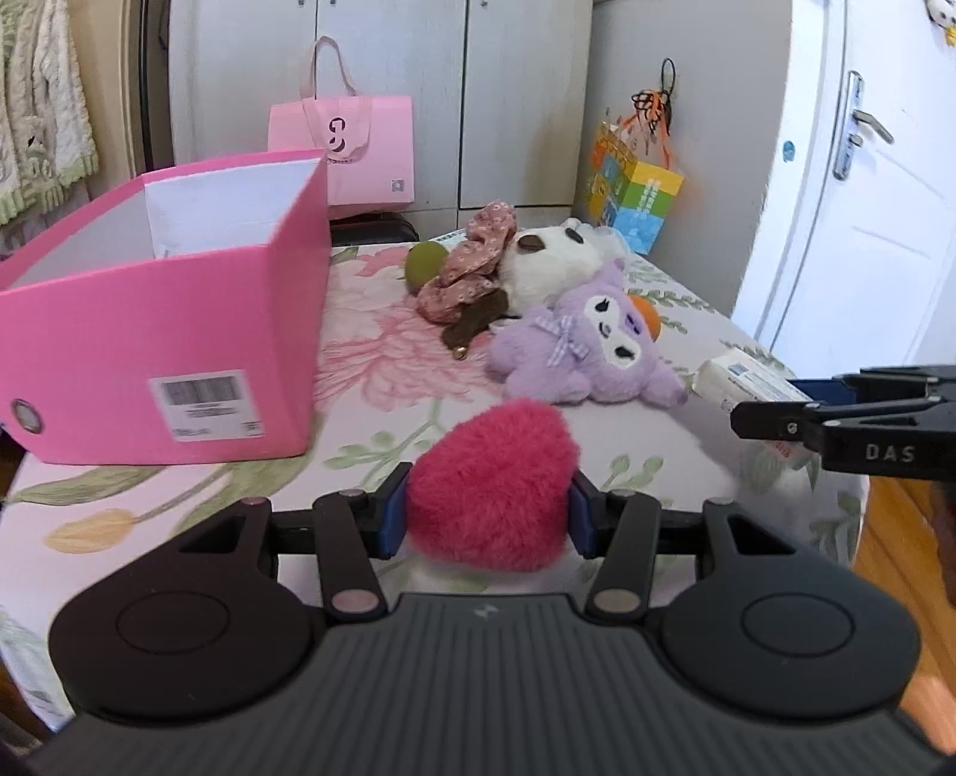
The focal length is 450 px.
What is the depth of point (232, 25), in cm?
63.4
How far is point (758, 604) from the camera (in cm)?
5.2
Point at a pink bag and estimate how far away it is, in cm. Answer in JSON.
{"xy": [363, 133], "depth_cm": 81.5}
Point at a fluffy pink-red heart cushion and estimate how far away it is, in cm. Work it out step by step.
Pixel: (486, 496)
Endpoints: (412, 469), (567, 493)
Size in the image = √((567 - 412)² + (493 - 469)²) = 157 px
Real size ≈ 4.6 cm
Depth = focal length · real size / size in the image = 450 · 4.6 / 157 = 13.2 cm
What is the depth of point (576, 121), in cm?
106.0
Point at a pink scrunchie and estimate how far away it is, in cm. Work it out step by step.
Pixel: (463, 281)
Endpoints: (435, 322), (514, 213)
Size in the image = √((514 - 435)² + (322 - 213)²) = 135 px
Real size ≈ 9.6 cm
Depth = focal length · real size / size in the image = 450 · 9.6 / 135 = 32.0 cm
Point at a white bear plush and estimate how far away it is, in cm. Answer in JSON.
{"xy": [552, 259], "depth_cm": 30.4}
